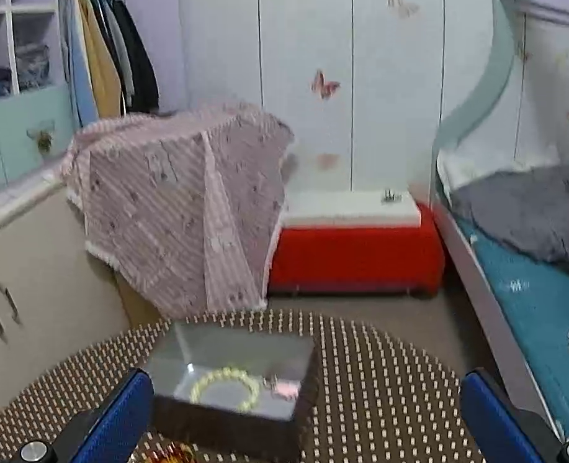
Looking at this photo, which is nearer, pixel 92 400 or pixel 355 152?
pixel 92 400

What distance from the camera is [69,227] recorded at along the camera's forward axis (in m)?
1.032

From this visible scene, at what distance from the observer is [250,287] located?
1.091 m

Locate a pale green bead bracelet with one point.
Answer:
(224, 388)

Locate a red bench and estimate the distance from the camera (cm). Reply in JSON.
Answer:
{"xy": [357, 245], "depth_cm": 147.5}

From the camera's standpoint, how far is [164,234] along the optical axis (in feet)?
3.619

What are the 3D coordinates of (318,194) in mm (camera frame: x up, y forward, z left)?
(170, 1737, -154)

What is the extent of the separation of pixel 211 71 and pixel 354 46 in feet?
2.060

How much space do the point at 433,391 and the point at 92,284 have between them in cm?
112.5

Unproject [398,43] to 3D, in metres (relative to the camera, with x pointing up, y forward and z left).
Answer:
(0.808, 1.441, -0.469)

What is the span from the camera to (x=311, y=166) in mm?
1731

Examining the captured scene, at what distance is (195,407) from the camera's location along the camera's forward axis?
265 millimetres

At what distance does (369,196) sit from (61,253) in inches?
48.62

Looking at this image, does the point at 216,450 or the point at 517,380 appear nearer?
the point at 216,450

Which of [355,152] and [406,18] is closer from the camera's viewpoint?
[406,18]

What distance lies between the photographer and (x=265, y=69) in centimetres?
156.7

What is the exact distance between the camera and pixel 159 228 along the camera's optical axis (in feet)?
3.612

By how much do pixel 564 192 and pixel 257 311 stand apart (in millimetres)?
1287

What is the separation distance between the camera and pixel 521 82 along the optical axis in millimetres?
1397
